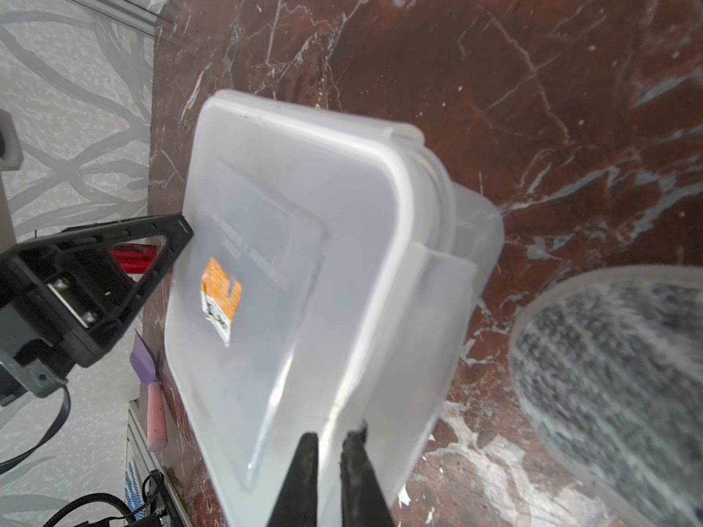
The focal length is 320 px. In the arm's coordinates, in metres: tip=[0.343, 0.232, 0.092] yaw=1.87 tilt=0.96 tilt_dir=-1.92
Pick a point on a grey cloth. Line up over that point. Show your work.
Grey cloth: pixel (652, 357)
Going straight down, the gripper lands at: (465, 386)
Error right in the picture ~ 0.065 m
Error up in the picture ~ 0.026 m
Picture right, in the arm's axes = (cos(yaw), sin(yaw)) = (cos(1.87), sin(1.87)) = (-0.295, 0.956)
Picture up, in the arm's axes = (-sin(yaw), cos(yaw)) = (-0.956, -0.295)
Move = error right * picture right + error up * picture up = 0.065 * (-0.295, 0.956) + 0.026 * (-0.956, -0.295) = (-0.044, 0.054) m
Goal = tip + move = (0.343, 0.232) + (-0.044, 0.054) = (0.299, 0.286) m
Length of the move = sqrt((-0.044)**2 + 0.054**2) = 0.070 m
Lined up before moving (within 0.02 m)? 0.070 >= 0.02, so no
